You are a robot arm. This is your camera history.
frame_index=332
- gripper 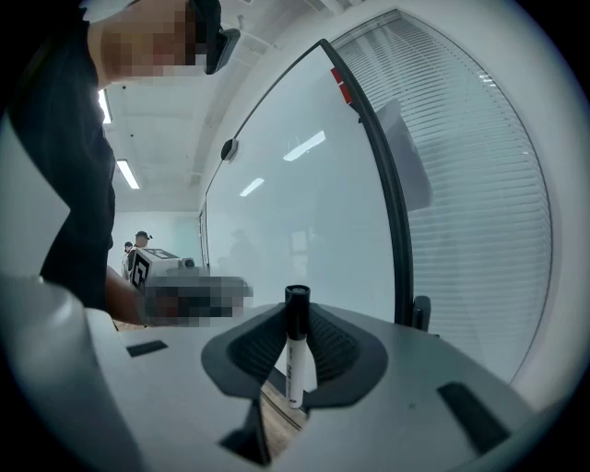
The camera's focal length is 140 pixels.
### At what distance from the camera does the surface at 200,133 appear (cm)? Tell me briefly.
Maybe 213.2 cm.

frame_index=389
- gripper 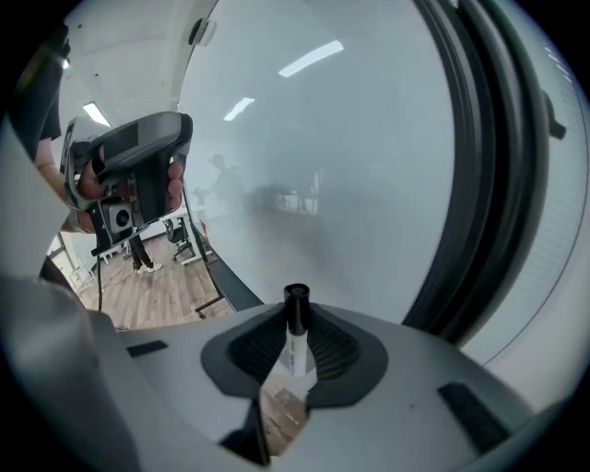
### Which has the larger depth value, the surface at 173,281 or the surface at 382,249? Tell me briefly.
the surface at 173,281

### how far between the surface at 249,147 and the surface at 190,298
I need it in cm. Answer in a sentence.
I get 214.9 cm.

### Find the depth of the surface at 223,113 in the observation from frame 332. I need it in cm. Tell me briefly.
188.1 cm from the camera.

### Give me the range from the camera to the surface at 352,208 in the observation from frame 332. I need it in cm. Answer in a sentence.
It's 18.4 cm away.

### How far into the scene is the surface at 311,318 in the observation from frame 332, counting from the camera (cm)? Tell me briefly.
Maybe 9.7 cm.

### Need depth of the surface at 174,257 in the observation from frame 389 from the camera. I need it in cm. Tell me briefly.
About 211.8 cm from the camera.

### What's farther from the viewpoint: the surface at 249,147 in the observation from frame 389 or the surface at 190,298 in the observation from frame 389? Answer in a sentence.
It's the surface at 190,298 in the observation from frame 389.

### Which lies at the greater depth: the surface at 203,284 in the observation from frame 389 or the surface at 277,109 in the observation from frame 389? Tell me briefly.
The surface at 203,284 in the observation from frame 389.

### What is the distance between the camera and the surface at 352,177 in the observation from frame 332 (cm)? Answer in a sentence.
That's 18.1 cm.

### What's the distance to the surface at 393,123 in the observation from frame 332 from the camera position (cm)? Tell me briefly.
13.1 cm from the camera.

